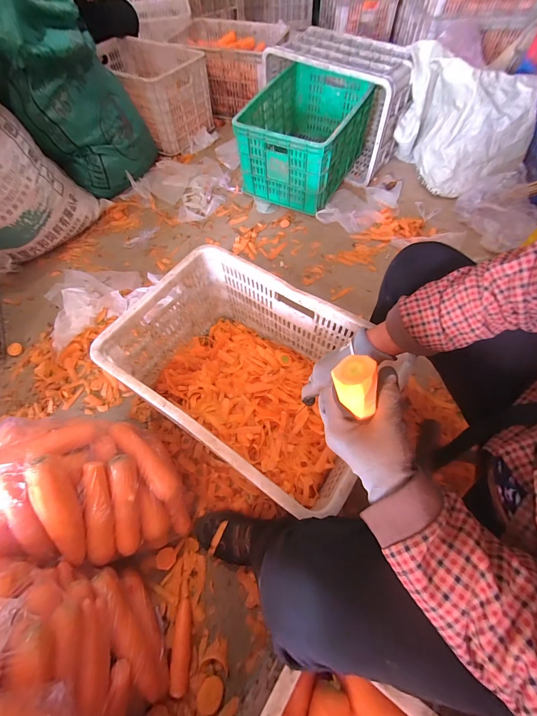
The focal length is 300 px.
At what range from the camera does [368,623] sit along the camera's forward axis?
25.2cm

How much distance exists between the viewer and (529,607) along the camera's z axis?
23.6 centimetres

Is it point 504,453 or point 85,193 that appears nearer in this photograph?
point 504,453

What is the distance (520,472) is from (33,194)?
1.31 m

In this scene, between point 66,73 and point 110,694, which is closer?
point 110,694

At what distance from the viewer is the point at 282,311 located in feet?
2.28

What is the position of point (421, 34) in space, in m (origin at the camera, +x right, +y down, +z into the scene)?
(0.726, -1.532, 1.347)

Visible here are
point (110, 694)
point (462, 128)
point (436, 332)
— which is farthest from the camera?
point (462, 128)

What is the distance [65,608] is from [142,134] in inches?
57.21

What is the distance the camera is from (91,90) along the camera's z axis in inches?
37.32

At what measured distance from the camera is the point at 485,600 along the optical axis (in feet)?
0.80

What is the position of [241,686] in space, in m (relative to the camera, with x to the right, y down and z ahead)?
(-0.048, 0.575, 0.552)

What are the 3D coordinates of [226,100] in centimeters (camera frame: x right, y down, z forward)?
(-20.7, -127.7, 142.6)

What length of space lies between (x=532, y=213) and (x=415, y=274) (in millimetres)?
859

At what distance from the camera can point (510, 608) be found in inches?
9.54

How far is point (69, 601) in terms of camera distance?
43.1cm

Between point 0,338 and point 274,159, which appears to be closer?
point 0,338

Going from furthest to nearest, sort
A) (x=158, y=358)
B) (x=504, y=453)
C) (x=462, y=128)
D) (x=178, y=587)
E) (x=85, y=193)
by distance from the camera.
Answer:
(x=85, y=193) → (x=462, y=128) → (x=158, y=358) → (x=178, y=587) → (x=504, y=453)

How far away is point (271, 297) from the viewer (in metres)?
0.68

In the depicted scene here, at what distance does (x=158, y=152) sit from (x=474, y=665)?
1700 mm

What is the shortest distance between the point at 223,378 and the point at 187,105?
4.261 ft

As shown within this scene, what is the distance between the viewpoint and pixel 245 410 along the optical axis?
2.329 feet

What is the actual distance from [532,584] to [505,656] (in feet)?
0.18
